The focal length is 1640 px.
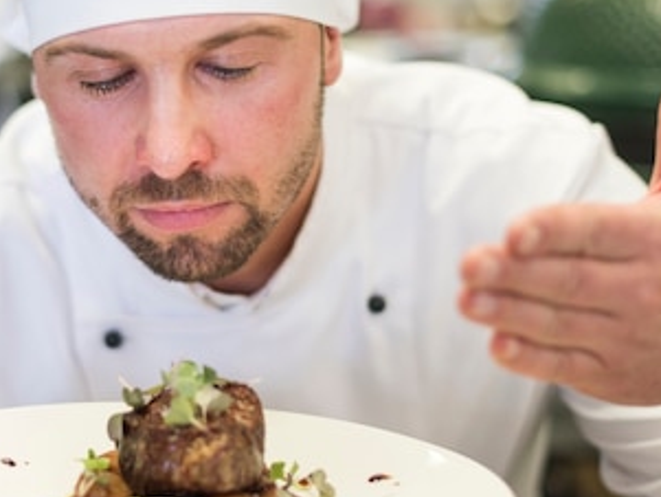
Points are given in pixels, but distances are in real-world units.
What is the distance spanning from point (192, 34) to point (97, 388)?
0.42 meters

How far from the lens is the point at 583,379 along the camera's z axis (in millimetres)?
1069

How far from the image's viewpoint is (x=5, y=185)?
1.64 metres

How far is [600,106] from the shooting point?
2.15m

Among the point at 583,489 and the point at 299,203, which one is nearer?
the point at 299,203

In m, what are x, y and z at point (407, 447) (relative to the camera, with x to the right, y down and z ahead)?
(0.05, 0.14, 1.14)

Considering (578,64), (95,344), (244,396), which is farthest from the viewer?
(578,64)

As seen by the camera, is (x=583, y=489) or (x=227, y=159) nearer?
(x=227, y=159)

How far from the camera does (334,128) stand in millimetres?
1643

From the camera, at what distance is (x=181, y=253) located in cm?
131

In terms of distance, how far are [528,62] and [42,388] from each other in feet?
3.22

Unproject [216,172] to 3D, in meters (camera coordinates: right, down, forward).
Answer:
(-0.09, -0.06, 1.29)

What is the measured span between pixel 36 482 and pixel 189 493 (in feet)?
0.35

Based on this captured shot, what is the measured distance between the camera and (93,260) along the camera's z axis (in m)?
1.58

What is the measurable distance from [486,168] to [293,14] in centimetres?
36

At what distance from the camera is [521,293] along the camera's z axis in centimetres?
102

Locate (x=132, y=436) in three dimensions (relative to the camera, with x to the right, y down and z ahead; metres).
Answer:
(-0.14, 0.13, 1.16)

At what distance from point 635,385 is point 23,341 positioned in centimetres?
71

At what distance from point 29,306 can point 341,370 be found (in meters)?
0.31

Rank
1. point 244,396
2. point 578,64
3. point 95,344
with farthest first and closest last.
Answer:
point 578,64 → point 95,344 → point 244,396

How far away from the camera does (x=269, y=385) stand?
1.52 m

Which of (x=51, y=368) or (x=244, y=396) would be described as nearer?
(x=244, y=396)

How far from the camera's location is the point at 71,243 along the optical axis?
5.25ft
